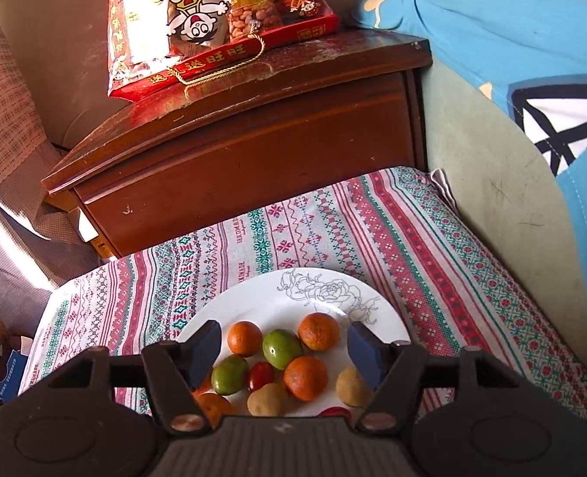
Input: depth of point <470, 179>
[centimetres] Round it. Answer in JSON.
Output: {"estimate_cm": 29}
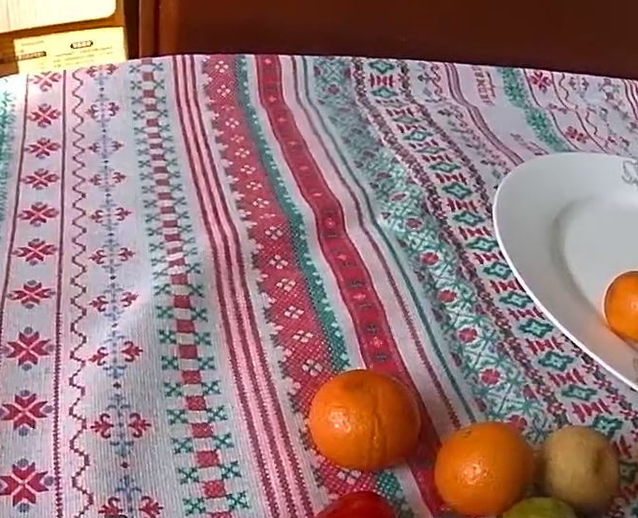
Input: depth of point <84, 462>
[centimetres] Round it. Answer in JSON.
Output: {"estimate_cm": 20}
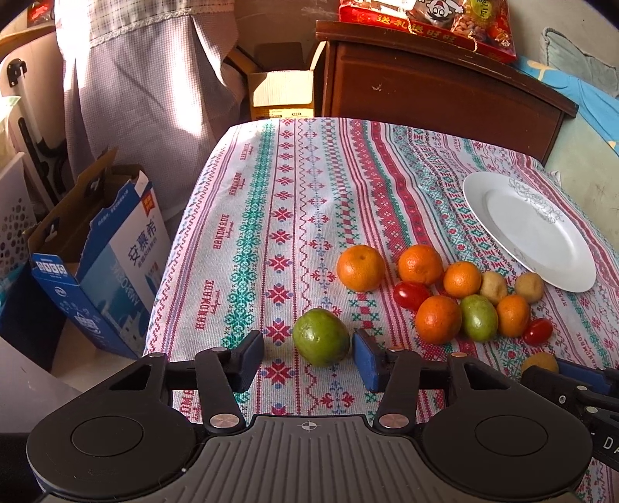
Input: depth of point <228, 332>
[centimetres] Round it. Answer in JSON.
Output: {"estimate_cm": 17}
